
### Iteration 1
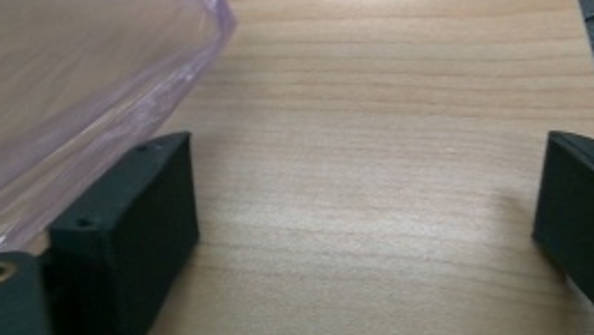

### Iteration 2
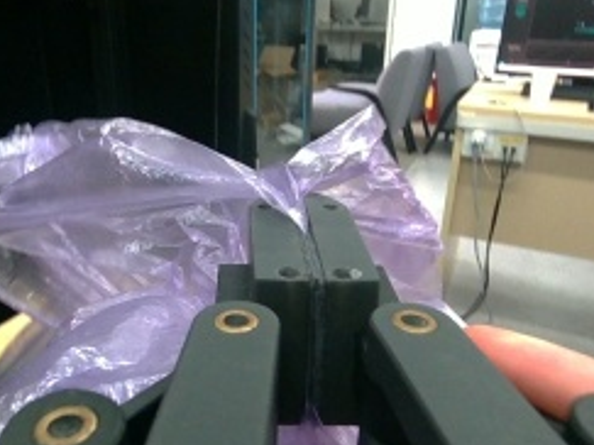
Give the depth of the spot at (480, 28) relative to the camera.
416.9 cm

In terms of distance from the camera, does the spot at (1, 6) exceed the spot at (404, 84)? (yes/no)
No

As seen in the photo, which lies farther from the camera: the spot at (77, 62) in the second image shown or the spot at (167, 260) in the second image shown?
The spot at (77, 62) in the second image shown

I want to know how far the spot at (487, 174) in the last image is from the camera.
160.6 cm

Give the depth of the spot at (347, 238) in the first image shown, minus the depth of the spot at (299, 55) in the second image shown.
-184.1 cm

